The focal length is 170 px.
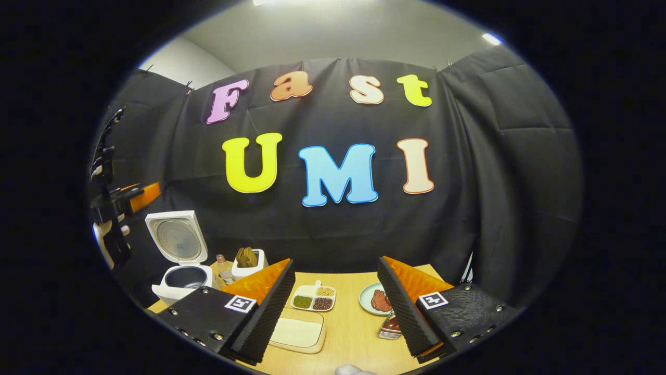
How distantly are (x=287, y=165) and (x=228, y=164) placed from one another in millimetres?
332

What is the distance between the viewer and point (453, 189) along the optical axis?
75.4cm

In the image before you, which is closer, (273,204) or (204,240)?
(204,240)

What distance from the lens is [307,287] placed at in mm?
587

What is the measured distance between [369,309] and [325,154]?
751 mm

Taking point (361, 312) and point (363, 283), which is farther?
point (363, 283)

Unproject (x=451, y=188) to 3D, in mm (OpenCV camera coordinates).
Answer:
(656, -18, 761)

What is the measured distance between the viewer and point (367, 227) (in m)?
0.783

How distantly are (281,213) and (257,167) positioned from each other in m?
0.284

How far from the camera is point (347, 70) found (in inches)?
29.72

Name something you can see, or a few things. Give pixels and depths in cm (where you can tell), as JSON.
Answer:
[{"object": "chopstick holder", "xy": [248, 264], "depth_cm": 51.9}, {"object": "wooden table", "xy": [354, 333]}, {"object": "rice cooker", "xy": [179, 260]}]

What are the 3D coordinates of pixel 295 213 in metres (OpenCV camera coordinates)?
(-0.181, 0.123, 0.782)

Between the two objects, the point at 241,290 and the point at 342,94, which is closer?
the point at 241,290

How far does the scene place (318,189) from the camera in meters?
0.778

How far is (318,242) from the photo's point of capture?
0.791 metres

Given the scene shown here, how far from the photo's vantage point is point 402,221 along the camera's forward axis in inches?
30.47

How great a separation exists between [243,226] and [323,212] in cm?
43.4

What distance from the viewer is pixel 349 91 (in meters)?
0.757
